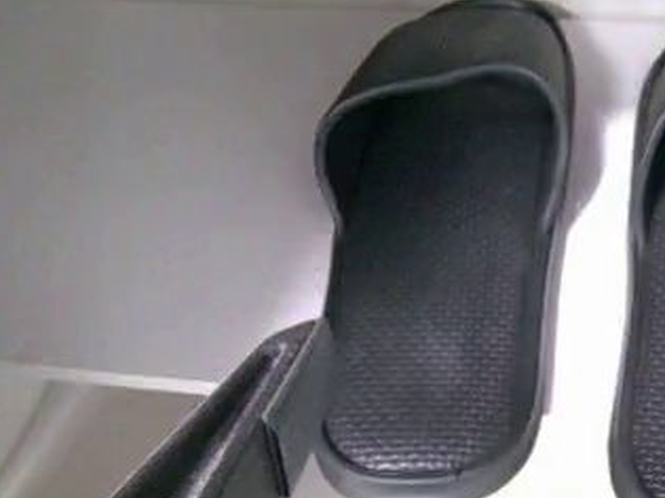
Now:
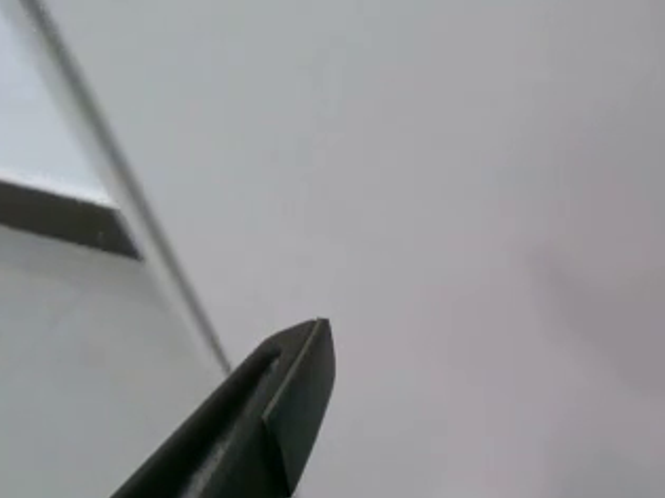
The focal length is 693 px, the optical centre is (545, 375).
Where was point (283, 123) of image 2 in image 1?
out of view
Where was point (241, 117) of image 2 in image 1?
out of view
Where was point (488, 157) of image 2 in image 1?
out of view
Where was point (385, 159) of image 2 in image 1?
out of view
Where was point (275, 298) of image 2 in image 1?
out of view
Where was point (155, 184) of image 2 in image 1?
out of view
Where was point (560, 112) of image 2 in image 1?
out of view
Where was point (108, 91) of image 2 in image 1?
out of view
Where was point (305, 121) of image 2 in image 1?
out of view
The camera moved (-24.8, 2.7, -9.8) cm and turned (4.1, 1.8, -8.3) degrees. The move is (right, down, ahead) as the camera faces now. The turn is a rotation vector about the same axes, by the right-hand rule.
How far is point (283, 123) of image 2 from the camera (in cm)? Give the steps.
In image 1: out of view, so can't triangulate
Depth ~ 22.4 cm
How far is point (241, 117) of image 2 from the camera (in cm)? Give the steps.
In image 1: out of view, so can't triangulate
Depth ~ 22.6 cm
